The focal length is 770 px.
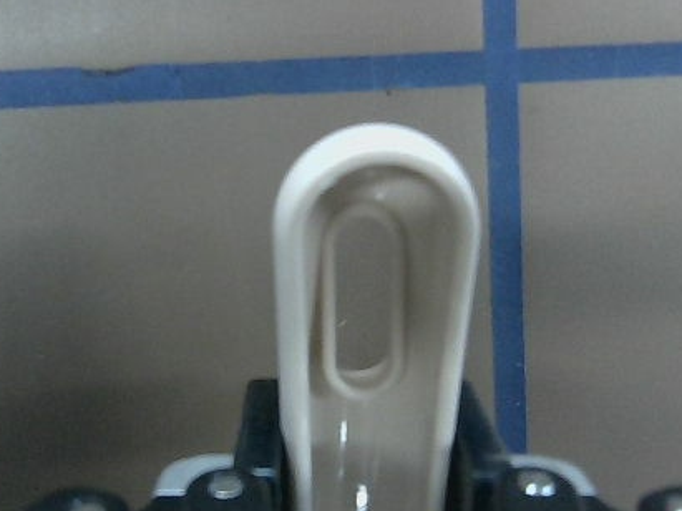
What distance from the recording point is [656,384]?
0.754 feet

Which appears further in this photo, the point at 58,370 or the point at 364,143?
the point at 58,370

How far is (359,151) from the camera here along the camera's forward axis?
122 mm

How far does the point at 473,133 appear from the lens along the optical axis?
0.712ft

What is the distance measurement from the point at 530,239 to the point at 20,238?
0.465ft

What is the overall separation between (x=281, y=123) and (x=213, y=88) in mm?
21

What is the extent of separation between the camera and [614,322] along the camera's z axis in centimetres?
22.7

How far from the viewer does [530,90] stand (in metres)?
0.218

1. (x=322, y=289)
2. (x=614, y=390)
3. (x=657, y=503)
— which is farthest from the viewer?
(x=614, y=390)

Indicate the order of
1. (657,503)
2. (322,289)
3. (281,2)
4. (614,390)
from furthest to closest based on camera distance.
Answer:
(614,390), (281,2), (322,289), (657,503)

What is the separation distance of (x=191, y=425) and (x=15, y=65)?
109 millimetres

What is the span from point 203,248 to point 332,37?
0.223ft

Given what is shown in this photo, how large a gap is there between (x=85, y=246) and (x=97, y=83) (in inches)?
1.74

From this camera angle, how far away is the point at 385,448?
5.85 inches

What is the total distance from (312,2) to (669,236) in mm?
122

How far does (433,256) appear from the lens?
0.450 feet

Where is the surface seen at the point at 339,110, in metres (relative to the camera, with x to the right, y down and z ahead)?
(-0.001, -0.040, 0.212)

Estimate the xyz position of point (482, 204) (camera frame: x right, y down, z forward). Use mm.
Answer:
(40, -14, 219)

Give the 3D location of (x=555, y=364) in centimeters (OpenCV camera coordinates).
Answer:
(6.2, 3.1, 22.6)

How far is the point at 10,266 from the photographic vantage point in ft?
0.672

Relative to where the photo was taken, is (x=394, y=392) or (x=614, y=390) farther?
(x=614, y=390)

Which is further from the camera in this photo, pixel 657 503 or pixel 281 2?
pixel 281 2

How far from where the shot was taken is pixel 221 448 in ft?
0.708
